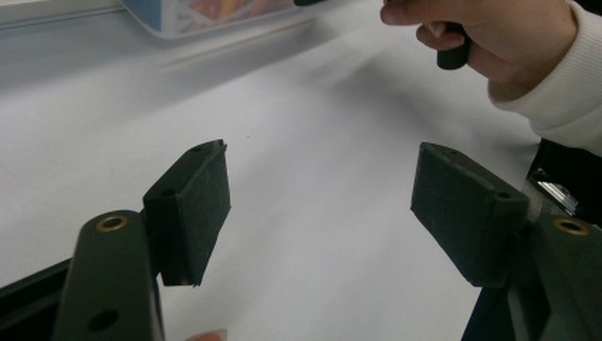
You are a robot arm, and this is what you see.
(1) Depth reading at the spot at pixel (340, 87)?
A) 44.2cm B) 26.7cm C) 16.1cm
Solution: B)
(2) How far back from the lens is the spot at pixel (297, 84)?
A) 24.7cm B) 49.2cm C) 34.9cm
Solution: A)
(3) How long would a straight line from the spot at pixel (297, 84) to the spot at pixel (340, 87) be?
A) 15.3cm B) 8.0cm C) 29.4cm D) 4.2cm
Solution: D)
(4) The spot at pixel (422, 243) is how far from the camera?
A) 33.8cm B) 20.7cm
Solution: B)
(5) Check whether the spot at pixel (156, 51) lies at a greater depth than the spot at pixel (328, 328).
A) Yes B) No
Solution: A)
